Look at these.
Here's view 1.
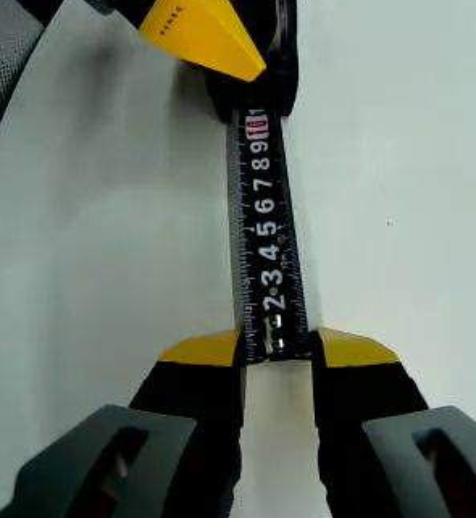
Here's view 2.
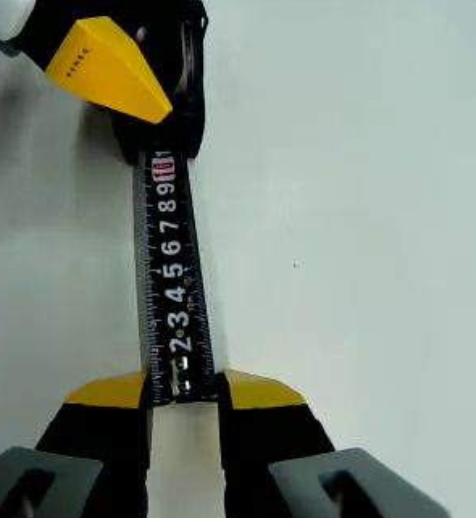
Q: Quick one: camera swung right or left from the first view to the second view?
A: right
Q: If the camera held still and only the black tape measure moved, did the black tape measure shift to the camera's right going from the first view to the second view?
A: no
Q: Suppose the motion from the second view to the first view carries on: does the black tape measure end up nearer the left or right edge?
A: right
